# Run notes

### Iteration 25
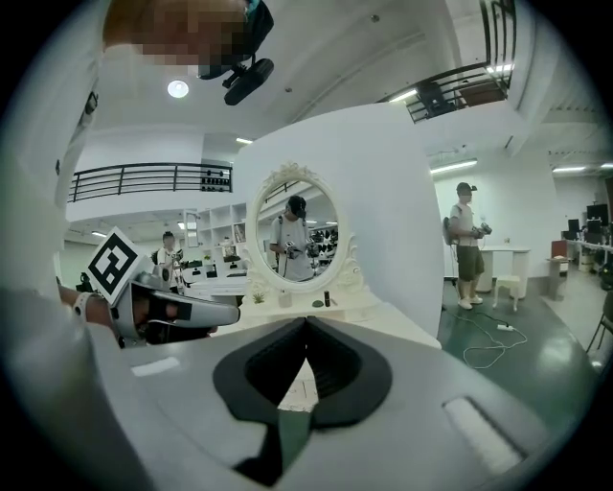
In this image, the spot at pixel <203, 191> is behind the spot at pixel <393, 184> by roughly 2.53 m.
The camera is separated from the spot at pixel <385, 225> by 0.82 m.
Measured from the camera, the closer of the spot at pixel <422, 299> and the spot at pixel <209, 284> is the spot at pixel <422, 299>.

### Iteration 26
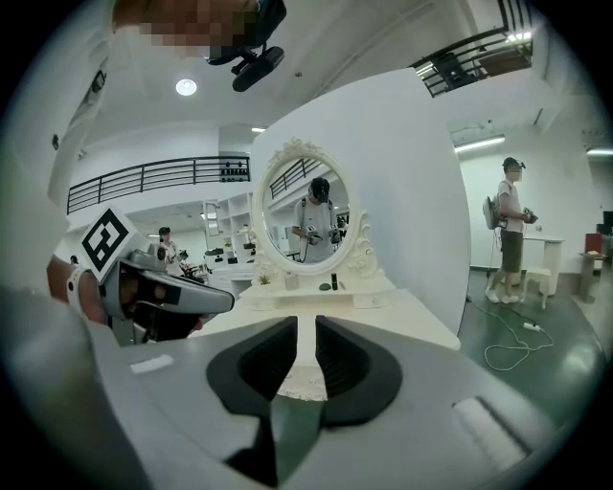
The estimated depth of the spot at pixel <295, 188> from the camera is 0.75 m.
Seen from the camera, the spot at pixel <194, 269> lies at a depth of 3.02 m.
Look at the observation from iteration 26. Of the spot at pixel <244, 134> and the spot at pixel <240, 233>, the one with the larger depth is the spot at pixel <244, 134>.
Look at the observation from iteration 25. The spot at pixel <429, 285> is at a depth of 0.67 m.
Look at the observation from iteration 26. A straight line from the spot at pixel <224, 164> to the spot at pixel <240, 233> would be 2.76 m long.
